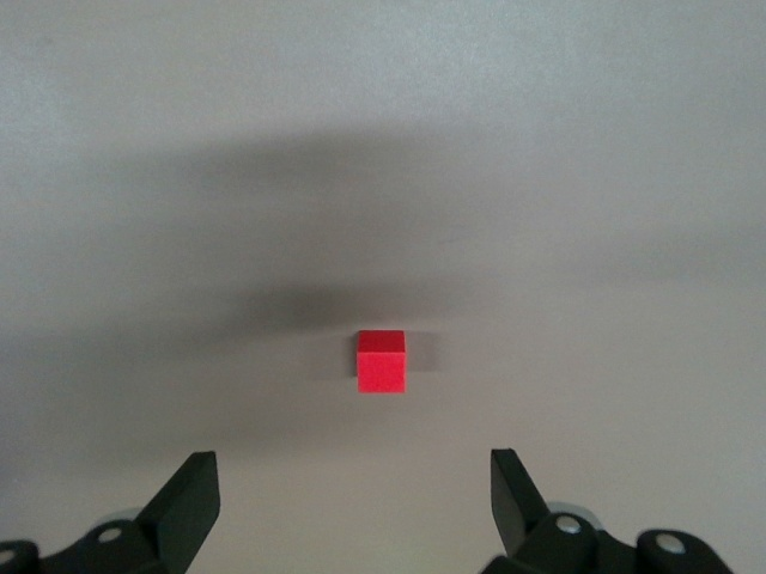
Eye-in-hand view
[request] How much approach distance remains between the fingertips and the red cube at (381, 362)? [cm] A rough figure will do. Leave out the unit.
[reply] 17
